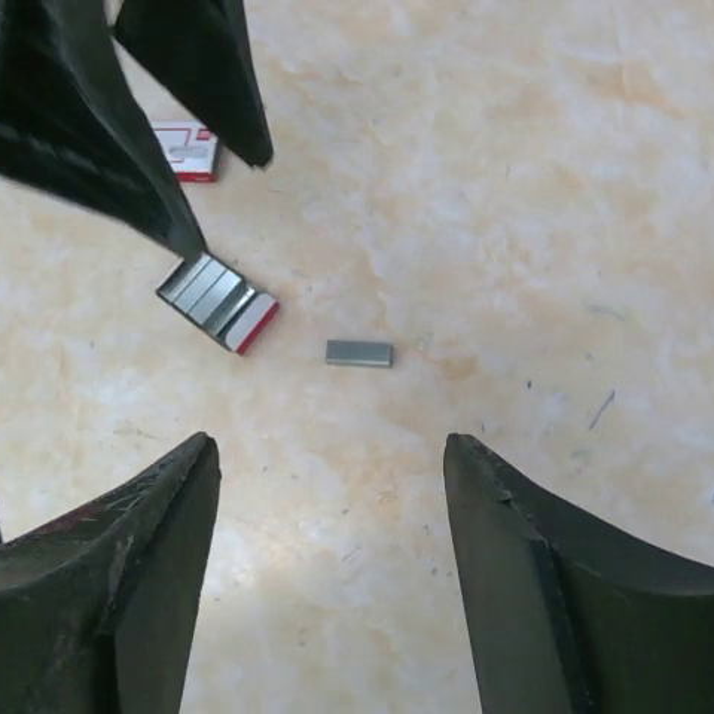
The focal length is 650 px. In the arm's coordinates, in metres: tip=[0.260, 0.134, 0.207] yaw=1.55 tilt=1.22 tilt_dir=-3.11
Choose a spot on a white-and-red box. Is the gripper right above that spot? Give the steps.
White-and-red box: pixel (186, 140)
Spot straight below the gripper: (388, 531)
Error right in the image: about -0.128 m
Error up in the image: about 0.247 m
Image right, in the arm's axes = (cos(yaw), sin(yaw)) = (cos(1.55), sin(1.55)) = (0.021, 1.000)
Image up, in the arm's axes = (-sin(yaw), cos(yaw)) = (-1.000, 0.021)
Move = error right * image right + error up * image up = -0.128 * (0.021, 1.000) + 0.247 * (-1.000, 0.021) = (-0.250, -0.123) m
New position = tip + move = (0.260, 0.134) + (-0.250, -0.123) = (0.010, 0.011) m
Distance to move = sqrt((-0.250)^2 + (-0.123)^2) = 0.279 m
Lined up (within 0.02 m)? 0.279 >= 0.02, so no
